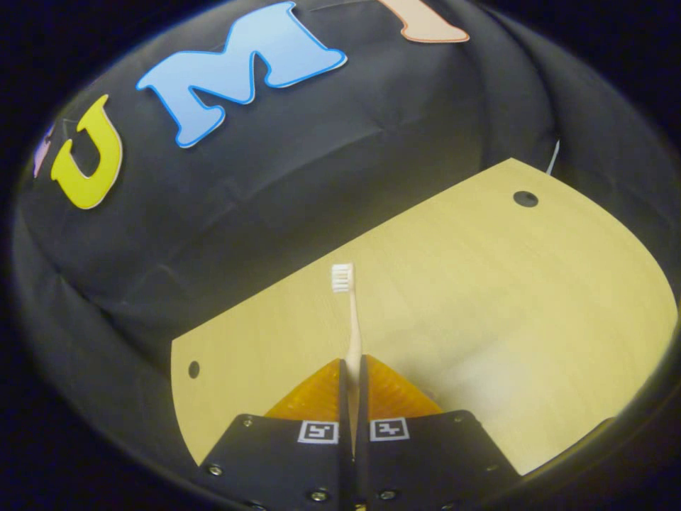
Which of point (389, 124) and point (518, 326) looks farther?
point (389, 124)

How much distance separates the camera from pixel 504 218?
1.073ft

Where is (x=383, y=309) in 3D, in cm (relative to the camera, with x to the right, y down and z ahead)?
(6.3, 8.9, 32.2)

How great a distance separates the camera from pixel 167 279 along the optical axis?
0.482 m

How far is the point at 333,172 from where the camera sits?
1.312 ft

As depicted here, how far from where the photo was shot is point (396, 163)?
408mm

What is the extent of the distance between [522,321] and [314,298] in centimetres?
33.2

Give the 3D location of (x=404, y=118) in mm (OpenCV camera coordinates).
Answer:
(118, -300, 350)

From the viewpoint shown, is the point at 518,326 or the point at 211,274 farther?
the point at 211,274

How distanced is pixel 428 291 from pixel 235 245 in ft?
1.288

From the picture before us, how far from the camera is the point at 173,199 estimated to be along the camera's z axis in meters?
0.362

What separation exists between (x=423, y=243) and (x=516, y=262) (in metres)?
0.165

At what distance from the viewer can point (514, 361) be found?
186 millimetres

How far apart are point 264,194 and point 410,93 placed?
36.4cm

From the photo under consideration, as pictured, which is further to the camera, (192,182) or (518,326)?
(192,182)

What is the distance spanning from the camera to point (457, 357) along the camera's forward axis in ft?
0.746

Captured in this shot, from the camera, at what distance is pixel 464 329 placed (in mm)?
247

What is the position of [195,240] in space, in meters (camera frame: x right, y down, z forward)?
(-0.321, -0.038, 0.430)

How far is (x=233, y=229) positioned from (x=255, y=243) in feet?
0.192

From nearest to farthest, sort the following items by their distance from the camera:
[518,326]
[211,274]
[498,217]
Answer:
1. [518,326]
2. [498,217]
3. [211,274]

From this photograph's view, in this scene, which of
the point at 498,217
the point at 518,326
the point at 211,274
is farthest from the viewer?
the point at 211,274

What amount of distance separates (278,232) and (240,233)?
8.1 cm

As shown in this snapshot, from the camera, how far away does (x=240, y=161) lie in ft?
1.160
